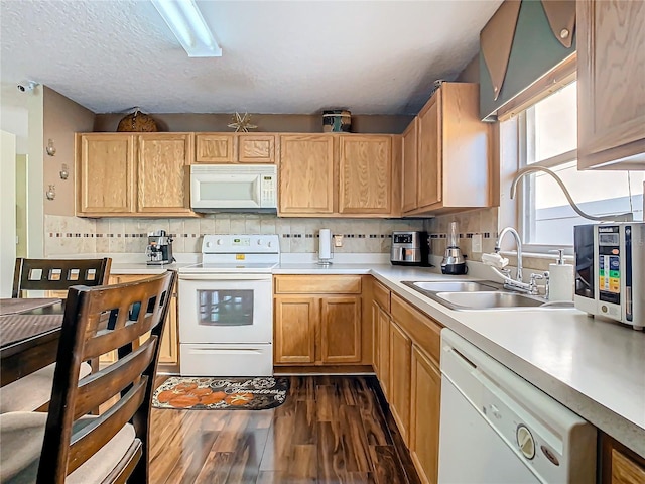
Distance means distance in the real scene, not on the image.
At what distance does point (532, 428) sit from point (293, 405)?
1896mm

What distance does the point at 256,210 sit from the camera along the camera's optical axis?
124 inches

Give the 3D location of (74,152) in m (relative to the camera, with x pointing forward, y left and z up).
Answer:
(3.07, 2.13, 0.77)

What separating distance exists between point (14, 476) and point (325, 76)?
253 centimetres

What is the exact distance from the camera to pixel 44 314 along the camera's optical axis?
1218 mm

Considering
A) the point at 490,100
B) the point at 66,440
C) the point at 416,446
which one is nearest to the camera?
the point at 66,440

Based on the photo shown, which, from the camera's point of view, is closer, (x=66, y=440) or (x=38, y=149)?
(x=66, y=440)

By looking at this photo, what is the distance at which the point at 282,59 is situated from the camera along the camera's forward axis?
2318 millimetres

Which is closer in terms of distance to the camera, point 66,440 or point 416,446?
point 66,440

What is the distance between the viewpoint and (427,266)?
3066mm

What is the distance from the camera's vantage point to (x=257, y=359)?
274 cm

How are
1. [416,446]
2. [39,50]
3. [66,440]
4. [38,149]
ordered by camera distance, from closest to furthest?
[66,440], [416,446], [39,50], [38,149]

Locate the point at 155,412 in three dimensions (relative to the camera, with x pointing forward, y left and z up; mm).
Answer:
(2227, 1041, -1066)

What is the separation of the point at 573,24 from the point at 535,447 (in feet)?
4.54

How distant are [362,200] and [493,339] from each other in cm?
226

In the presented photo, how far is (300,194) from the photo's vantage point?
306 cm

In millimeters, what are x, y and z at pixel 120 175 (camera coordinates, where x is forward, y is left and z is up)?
(3088, 1748, 571)

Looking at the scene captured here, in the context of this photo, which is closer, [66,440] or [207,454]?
[66,440]

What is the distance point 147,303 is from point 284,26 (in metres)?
1.74

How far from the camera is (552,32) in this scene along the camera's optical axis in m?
1.38

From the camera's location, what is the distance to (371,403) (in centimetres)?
235

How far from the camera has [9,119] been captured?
2.89 m

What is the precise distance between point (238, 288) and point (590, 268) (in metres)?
2.23
